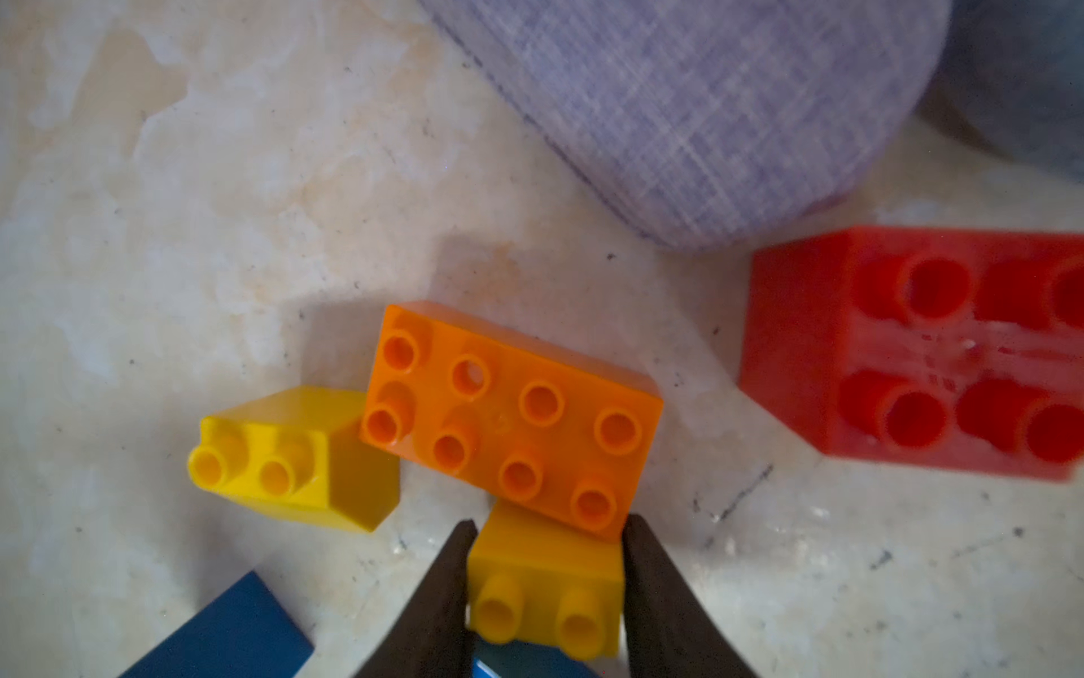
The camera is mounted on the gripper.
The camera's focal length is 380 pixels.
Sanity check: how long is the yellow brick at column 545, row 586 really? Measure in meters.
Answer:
0.031 m
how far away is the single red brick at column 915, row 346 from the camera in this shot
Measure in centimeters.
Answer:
5.4 cm
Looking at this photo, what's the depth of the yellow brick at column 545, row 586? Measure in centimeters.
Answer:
7.4 cm
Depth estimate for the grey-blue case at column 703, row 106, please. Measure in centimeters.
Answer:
6.0 cm
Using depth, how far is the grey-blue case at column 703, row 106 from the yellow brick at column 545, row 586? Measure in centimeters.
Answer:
8.5 cm
